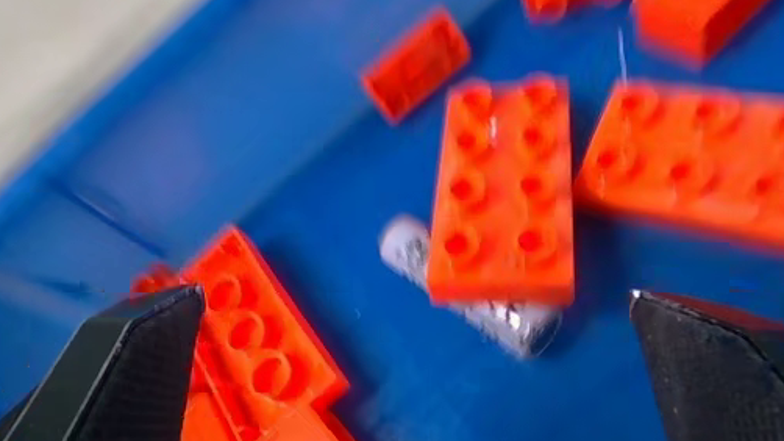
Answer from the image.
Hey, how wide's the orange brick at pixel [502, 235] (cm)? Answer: Roughly 3.1 centimetres
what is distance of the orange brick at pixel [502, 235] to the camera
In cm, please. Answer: Roughly 14.2 centimetres
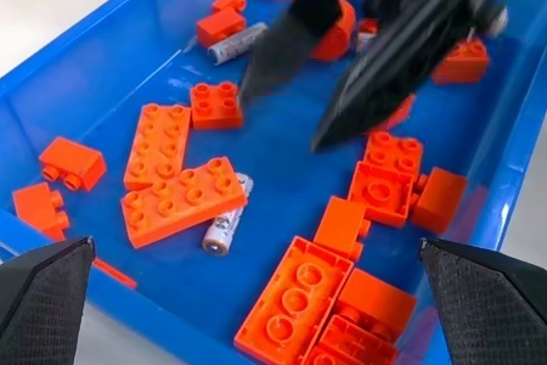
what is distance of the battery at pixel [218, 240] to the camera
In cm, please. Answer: Roughly 22.6 centimetres
